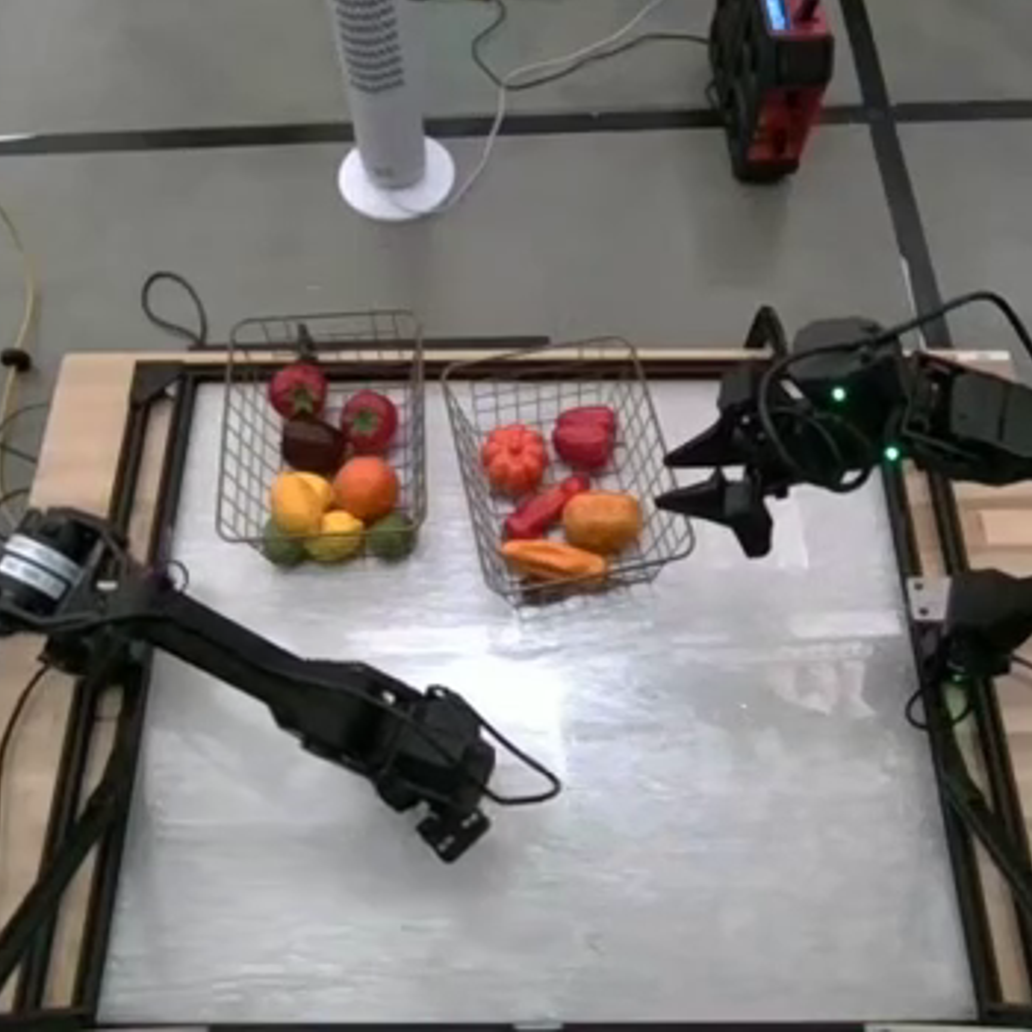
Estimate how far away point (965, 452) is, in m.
0.660
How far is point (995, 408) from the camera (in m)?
0.665
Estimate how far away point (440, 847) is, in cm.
84.2
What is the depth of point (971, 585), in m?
0.918
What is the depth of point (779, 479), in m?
0.753
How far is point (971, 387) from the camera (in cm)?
67.3
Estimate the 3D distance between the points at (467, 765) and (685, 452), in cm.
32.8
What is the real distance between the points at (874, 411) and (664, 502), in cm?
18.7
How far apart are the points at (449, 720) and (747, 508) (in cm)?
36.3
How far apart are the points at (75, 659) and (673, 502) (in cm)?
57.7
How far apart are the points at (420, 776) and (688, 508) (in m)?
0.313
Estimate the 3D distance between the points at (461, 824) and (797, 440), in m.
0.449
